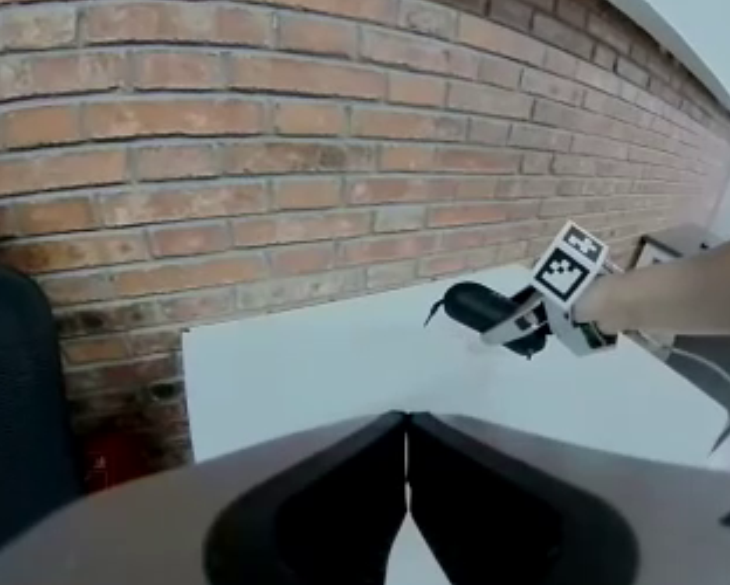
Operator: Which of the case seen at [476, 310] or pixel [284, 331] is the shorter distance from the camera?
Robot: The case seen at [476, 310]
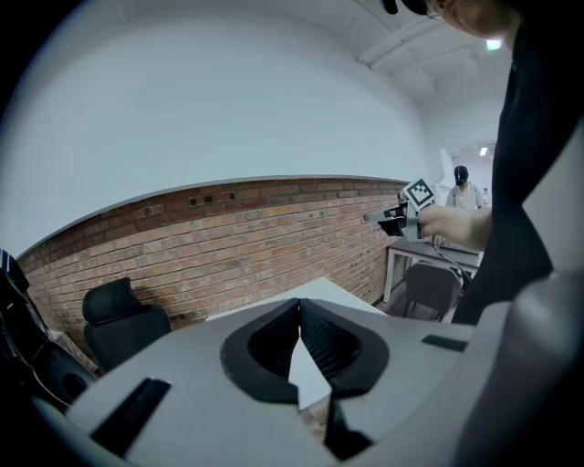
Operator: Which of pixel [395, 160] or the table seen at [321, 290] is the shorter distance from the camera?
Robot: The table seen at [321, 290]
